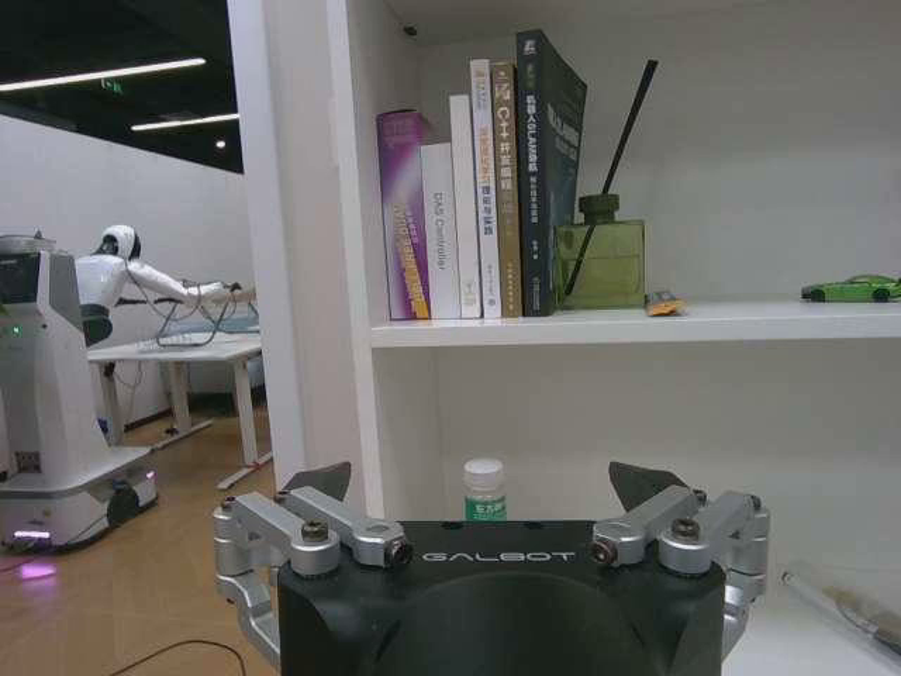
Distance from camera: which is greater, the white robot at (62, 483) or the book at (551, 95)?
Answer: the white robot
